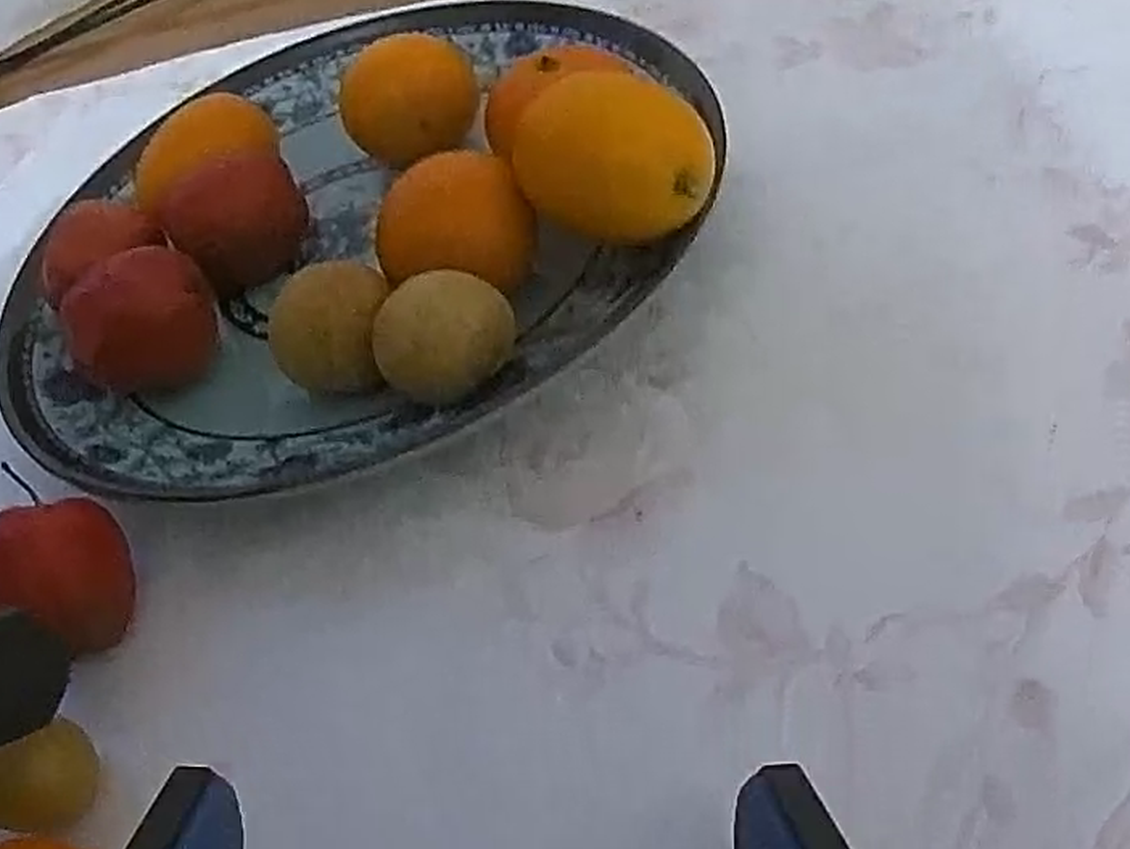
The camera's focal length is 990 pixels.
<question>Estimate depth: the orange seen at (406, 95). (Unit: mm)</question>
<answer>About 215 millimeters.</answer>
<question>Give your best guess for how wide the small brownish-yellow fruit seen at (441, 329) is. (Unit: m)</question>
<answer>About 0.024 meters, judging by the image.</answer>
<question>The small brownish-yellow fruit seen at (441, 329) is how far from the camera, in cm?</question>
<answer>It's about 16.5 centimeters away.</answer>
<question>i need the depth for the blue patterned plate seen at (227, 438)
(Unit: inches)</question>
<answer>I'd estimate 7.6 inches.</answer>
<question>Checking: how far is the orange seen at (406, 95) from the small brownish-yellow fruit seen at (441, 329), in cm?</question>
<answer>~8.4 centimeters</answer>
